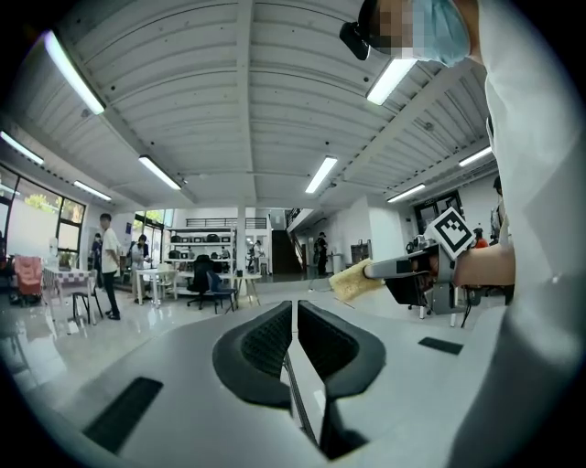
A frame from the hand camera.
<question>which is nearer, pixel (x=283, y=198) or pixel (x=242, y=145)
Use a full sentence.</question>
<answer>Of pixel (x=283, y=198) and pixel (x=242, y=145), the camera is closer to pixel (x=242, y=145).</answer>
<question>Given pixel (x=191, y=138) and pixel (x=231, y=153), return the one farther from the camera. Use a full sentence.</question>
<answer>Of pixel (x=191, y=138) and pixel (x=231, y=153), the more distant from the viewpoint is pixel (x=231, y=153).</answer>
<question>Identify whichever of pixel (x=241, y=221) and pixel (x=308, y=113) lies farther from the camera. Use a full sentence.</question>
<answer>Looking at pixel (x=241, y=221) and pixel (x=308, y=113), the one further back is pixel (x=241, y=221).</answer>
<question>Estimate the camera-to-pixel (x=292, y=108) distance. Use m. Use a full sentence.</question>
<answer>Pixel (x=292, y=108) is at a depth of 1.42m.</answer>
